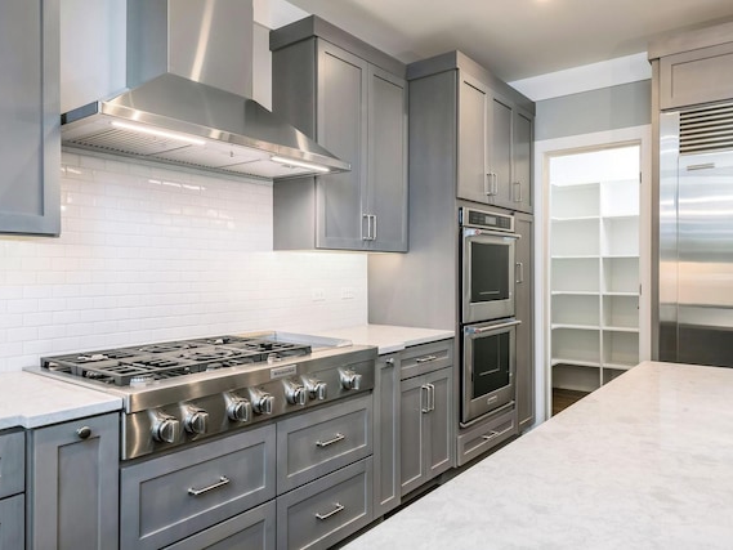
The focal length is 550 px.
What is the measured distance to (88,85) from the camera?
218cm

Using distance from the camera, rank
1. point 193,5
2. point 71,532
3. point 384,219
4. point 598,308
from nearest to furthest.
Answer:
point 71,532 → point 193,5 → point 384,219 → point 598,308

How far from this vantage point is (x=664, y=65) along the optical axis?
3230 millimetres

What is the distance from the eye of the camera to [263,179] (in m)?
2.98

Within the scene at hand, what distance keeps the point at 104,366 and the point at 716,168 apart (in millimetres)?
3207

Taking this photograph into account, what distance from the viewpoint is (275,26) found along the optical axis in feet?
9.88

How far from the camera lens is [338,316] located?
348 centimetres

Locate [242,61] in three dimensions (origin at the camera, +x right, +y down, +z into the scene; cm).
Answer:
(-56, -96, 247)

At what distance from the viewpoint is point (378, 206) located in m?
3.23

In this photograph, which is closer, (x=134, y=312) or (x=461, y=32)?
(x=134, y=312)

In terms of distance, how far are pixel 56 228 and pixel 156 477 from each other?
2.79 feet

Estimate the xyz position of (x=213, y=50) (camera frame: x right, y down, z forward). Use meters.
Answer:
(-0.65, -0.95, 2.32)

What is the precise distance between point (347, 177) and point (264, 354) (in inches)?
47.9

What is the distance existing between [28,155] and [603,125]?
12.1 ft

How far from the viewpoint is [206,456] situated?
1.85 m

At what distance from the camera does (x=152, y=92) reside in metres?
1.93

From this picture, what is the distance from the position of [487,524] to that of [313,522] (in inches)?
65.3

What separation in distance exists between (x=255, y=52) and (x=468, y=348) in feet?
6.88

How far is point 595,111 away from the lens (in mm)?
4059

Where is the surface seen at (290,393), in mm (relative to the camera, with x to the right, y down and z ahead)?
(-295, 459, 2124)

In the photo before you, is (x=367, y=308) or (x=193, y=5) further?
(x=367, y=308)

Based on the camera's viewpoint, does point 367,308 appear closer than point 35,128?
No

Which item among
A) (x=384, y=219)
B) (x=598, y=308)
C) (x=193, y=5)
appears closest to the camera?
(x=193, y=5)
